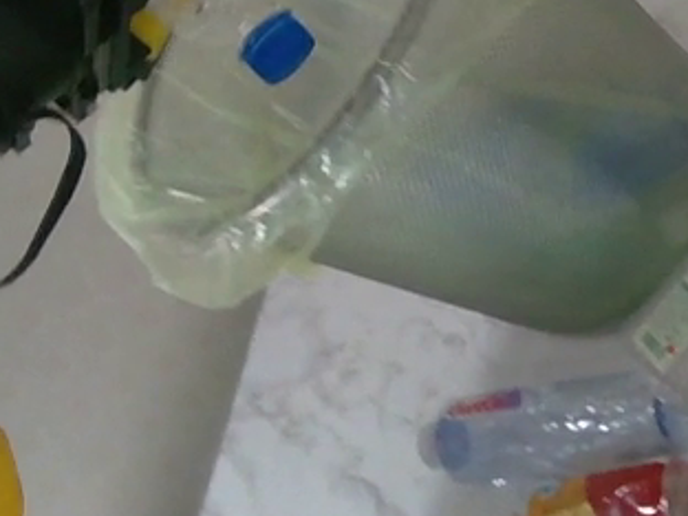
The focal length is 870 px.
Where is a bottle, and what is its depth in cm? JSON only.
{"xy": [514, 437], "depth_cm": 52.0}
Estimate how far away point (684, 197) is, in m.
0.49
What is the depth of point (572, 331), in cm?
55.1
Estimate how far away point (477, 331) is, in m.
0.64
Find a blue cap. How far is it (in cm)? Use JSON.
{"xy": [278, 45], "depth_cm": 38.0}
